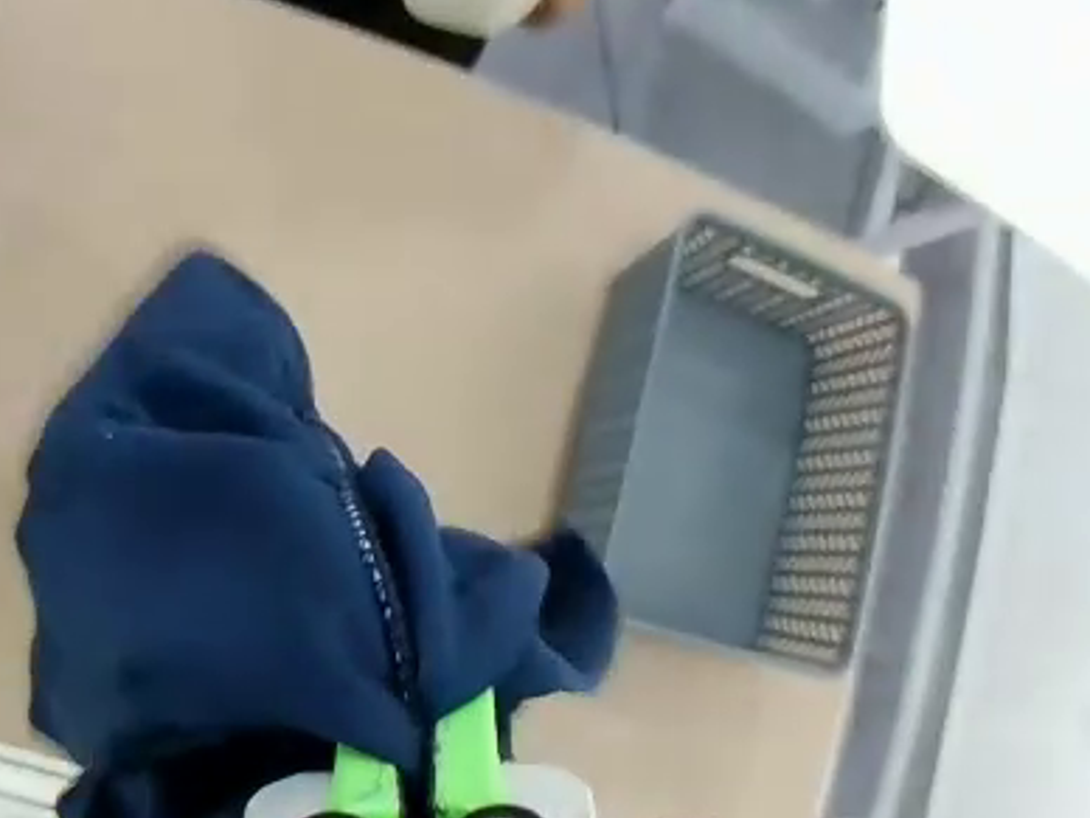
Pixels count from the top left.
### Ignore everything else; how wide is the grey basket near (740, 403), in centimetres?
approximately 24.6 centimetres

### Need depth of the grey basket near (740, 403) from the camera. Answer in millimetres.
approximately 844 millimetres

